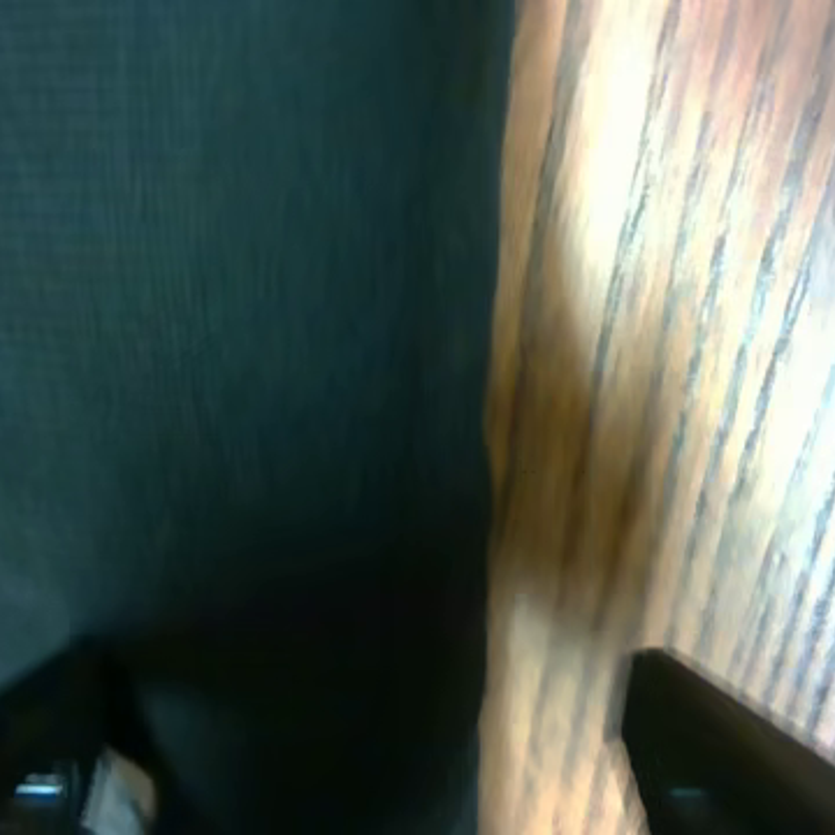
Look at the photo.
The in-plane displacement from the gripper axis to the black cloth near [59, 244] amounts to 0.04 m left and 0.05 m up.
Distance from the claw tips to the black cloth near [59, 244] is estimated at 0.07 m.
